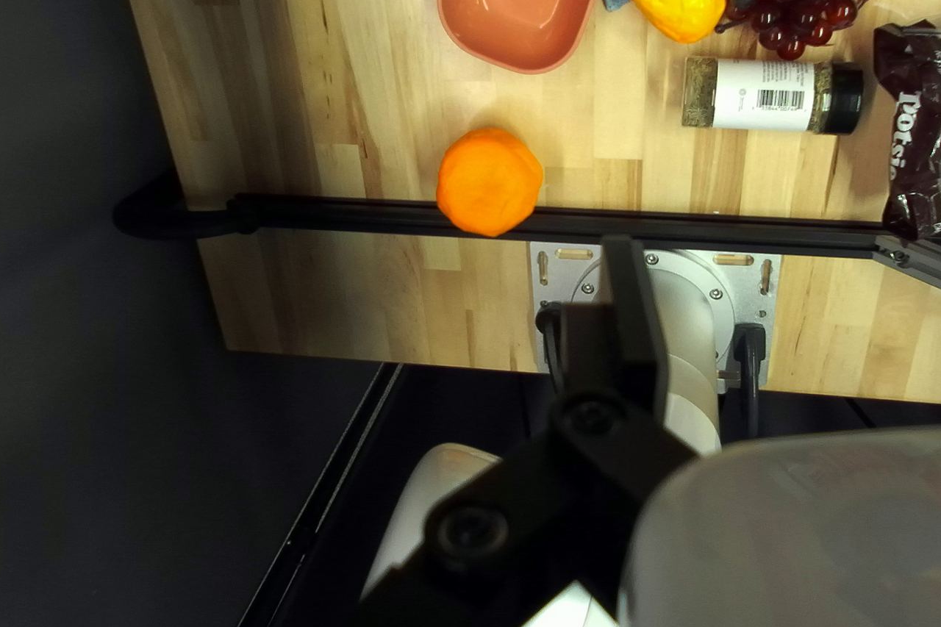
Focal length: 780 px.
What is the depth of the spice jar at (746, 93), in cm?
46.2
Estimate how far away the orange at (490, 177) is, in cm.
53.0
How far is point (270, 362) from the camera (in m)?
0.831
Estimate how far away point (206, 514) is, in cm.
72.7
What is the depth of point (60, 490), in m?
0.557
